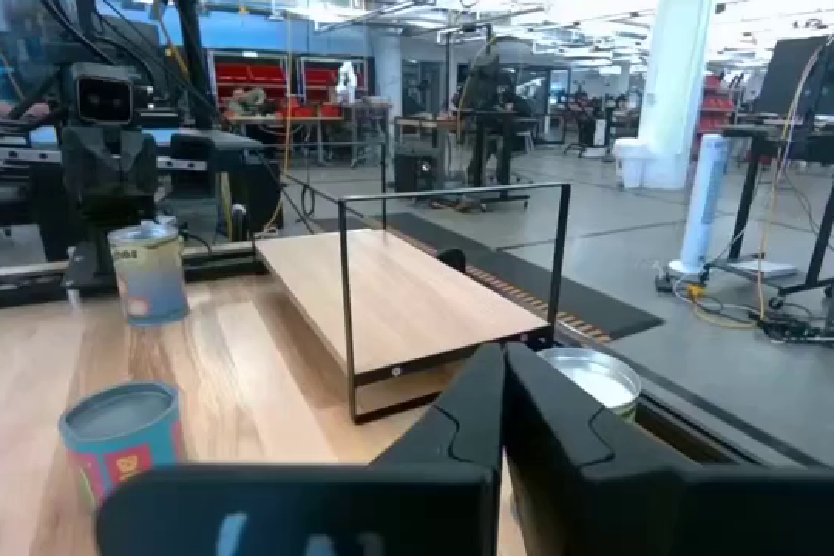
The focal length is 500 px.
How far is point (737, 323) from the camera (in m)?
2.533
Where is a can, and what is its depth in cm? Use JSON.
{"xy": [145, 246], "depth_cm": 53.0}
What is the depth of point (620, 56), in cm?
464.4
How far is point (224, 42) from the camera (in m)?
4.034
